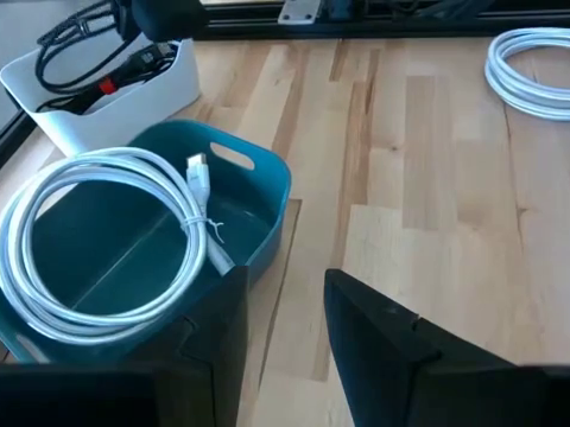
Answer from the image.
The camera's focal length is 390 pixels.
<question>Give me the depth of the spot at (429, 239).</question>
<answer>322 mm</answer>
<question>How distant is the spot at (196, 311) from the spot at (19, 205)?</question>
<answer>235 mm</answer>
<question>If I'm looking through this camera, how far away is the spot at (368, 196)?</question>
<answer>354 mm</answer>
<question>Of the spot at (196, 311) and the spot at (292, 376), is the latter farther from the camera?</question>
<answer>Yes</answer>
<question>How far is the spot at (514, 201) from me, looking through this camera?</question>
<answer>337 mm</answer>
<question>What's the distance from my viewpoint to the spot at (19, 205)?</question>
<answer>244 mm</answer>
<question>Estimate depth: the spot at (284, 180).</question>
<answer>276 mm</answer>
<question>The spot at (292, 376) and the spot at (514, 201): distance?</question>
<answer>234 mm</answer>
